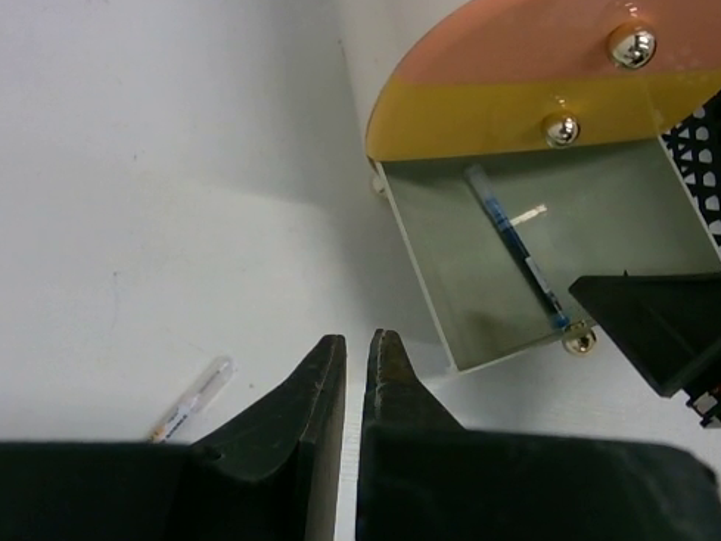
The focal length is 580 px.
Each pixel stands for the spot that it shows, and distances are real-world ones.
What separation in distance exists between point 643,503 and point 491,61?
10.87 inches

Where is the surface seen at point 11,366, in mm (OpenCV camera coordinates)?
(-228, 63, 375)

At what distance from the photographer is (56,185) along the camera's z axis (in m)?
0.418

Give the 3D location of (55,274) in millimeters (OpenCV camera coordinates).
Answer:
(-210, 3, 398)

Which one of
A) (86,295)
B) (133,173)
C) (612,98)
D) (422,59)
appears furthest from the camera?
(133,173)

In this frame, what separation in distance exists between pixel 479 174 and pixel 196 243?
0.722ft

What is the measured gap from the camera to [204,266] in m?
0.417

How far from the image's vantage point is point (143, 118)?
44.6cm

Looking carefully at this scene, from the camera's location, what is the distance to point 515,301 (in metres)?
0.430

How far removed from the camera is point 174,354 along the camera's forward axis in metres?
0.394

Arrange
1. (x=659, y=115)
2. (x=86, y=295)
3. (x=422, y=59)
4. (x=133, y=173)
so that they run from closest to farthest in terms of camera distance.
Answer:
(x=422, y=59) → (x=659, y=115) → (x=86, y=295) → (x=133, y=173)

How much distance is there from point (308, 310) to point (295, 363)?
4.0 centimetres

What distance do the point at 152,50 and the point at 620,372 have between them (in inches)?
17.74

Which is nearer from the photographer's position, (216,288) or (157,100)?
(216,288)

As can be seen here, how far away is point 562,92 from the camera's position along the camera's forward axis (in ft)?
1.038

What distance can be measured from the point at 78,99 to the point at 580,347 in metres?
0.414

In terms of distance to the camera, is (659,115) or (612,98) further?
(659,115)

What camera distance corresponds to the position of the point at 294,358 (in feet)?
1.333

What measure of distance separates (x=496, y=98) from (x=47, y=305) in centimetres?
31.8

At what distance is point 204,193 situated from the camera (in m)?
0.434

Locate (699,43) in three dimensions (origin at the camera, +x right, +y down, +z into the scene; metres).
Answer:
(0.178, -0.119, 0.299)

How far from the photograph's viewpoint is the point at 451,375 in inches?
16.58
